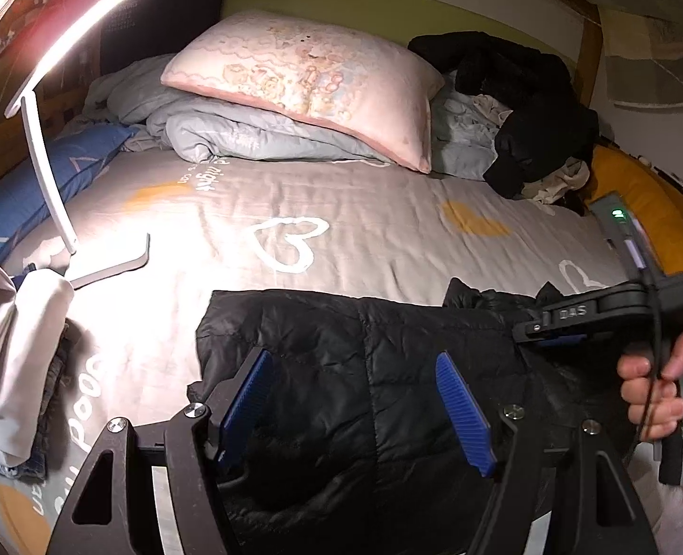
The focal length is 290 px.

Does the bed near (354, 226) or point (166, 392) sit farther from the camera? bed near (354, 226)
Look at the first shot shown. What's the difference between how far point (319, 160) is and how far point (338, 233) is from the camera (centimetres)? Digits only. 20.5
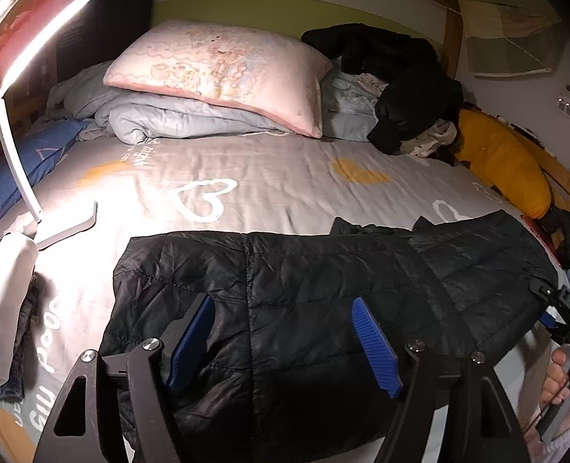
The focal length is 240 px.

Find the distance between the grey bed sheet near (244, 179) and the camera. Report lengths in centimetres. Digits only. 44.0
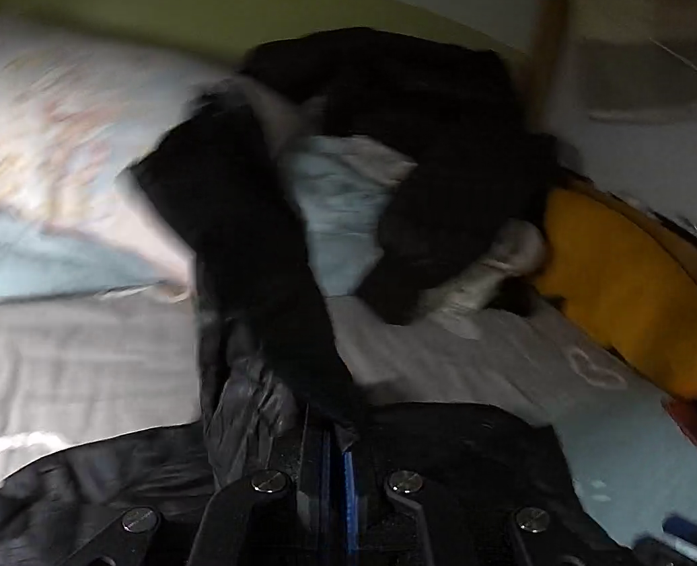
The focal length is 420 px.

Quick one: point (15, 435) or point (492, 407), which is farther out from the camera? point (492, 407)
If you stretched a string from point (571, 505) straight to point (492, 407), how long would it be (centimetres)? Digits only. 14.7
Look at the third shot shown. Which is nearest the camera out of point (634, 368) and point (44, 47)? point (44, 47)
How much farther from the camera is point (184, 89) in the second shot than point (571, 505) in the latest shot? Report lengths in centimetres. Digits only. 19.2
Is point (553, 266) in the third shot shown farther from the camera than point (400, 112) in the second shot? yep
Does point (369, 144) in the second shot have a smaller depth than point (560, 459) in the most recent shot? nope
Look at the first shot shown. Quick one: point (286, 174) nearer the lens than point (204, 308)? nope
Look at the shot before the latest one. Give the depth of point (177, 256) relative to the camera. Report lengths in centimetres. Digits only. 17.2
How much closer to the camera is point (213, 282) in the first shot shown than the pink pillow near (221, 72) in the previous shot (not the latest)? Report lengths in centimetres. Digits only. 20.6
